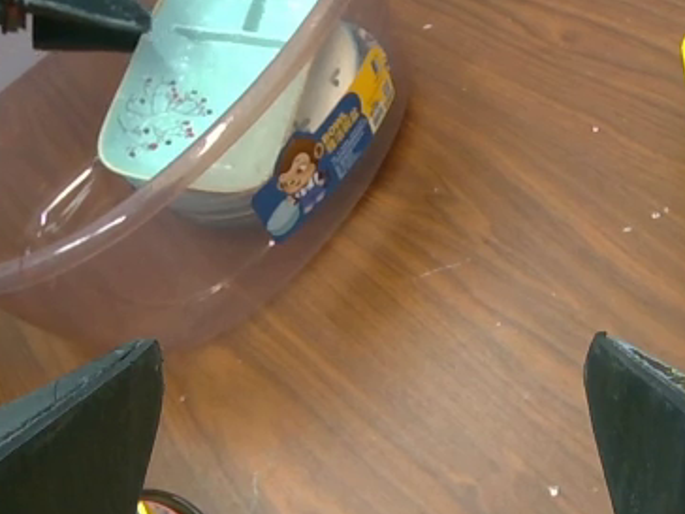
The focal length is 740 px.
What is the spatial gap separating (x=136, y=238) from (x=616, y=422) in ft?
1.070

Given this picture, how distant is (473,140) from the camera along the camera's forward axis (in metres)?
0.531

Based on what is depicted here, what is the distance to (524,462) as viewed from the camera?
395mm

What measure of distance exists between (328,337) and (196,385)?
98 millimetres

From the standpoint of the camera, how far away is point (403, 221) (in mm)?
516

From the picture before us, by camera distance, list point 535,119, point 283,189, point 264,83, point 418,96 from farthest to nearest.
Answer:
point 418,96 > point 535,119 > point 283,189 > point 264,83

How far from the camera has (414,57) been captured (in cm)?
60.3

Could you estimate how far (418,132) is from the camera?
1.819 ft

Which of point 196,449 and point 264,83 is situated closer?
point 264,83

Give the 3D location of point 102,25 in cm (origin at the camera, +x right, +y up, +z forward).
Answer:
(-15.8, 15.3, 49.5)

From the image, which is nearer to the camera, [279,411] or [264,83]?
[264,83]

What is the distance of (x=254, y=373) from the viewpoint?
1.623 ft

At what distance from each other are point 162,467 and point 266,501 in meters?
0.083

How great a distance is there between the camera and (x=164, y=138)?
570 mm

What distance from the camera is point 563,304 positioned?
1.424ft

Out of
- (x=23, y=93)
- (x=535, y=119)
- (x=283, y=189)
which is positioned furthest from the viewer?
(x=23, y=93)

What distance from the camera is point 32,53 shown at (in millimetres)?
624

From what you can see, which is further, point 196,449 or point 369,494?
point 196,449

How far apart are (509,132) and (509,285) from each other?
0.125m

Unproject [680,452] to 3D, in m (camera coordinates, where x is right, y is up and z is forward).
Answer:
(0.047, -0.027, 0.100)

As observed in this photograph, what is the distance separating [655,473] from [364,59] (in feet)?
1.314

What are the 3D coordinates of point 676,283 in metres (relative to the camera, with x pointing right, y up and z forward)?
(0.191, -0.015, 0.414)

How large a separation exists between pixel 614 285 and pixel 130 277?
0.282 metres
